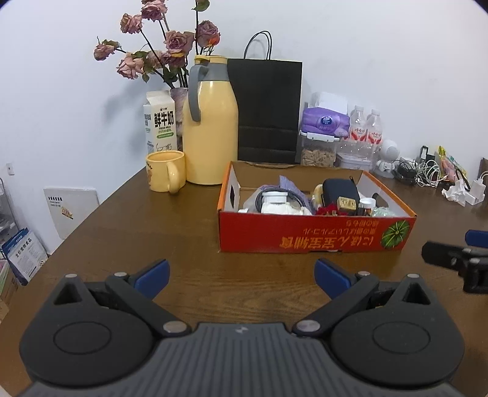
A vertical line starts at the photo's centre and slides sideways. To cross the milk carton seen at (x=160, y=122) before reaching a side edge, which way should it slide, right or left? Answer: left
Starting a slow upward pan at the bottom of the picture, which would a viewer see before the other: the yellow thermos jug or the white jar? Answer: the white jar
If the left half of the photo were blacked out, could you still see the yellow mug? Answer: no
If the robot was trying to centre the milk carton seen at (x=160, y=122), did its aim overshoot to the right? Answer: yes
